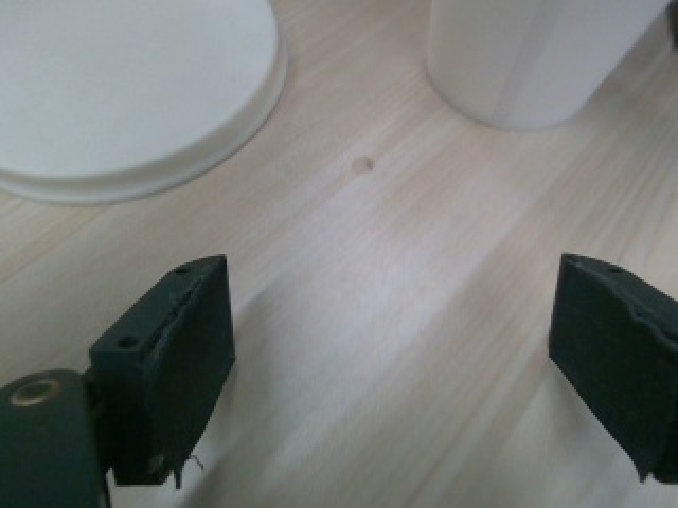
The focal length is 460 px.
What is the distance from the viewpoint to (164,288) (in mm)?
76

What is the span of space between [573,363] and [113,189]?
0.382 ft

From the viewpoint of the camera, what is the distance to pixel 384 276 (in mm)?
116

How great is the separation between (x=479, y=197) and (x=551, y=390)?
0.174 feet

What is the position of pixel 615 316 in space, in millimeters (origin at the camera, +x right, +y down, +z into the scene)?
(45, 10, 73)

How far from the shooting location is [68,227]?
12.0 centimetres

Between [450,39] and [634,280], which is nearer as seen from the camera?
[634,280]

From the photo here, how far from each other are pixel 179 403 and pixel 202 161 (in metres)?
0.077

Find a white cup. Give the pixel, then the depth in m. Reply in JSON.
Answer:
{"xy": [524, 60], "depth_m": 0.116}

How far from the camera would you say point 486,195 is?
0.127 meters

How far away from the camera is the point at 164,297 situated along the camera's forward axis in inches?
2.88

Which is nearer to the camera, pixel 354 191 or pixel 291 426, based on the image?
pixel 291 426

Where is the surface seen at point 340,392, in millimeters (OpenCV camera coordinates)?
(0, 31, 103)

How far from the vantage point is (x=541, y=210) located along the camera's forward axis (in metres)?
0.125

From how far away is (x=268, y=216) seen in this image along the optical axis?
0.123 meters

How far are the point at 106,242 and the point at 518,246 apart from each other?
0.352 feet

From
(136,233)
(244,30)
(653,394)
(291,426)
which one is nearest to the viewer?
(653,394)

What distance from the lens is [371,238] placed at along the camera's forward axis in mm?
121
